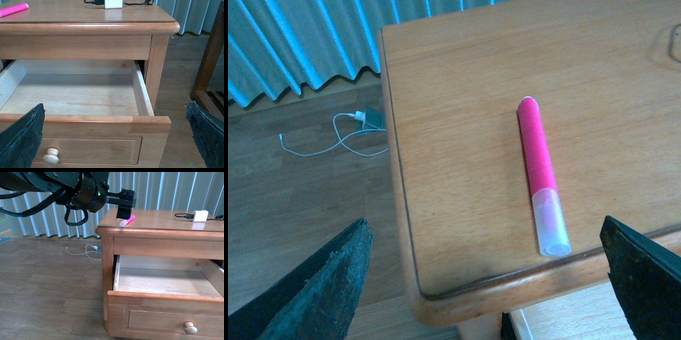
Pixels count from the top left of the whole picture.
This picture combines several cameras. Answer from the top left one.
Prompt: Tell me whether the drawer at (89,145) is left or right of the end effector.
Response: left

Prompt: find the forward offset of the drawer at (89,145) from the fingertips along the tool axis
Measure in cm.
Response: 10.8 cm

